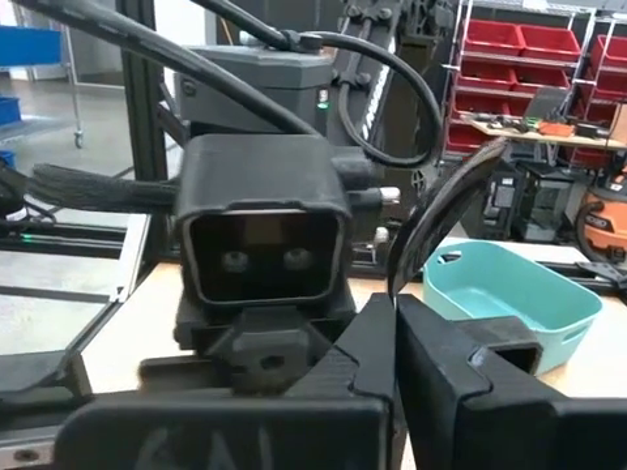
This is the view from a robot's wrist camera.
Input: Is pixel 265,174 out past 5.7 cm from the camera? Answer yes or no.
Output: yes
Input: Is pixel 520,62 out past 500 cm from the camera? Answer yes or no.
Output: no
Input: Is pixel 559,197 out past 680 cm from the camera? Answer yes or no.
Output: no
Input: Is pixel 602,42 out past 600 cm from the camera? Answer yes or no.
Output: no
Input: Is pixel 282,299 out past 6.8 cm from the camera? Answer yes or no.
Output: yes
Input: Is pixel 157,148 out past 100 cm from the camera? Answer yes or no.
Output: no
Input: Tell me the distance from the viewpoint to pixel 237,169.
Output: 13.4 cm
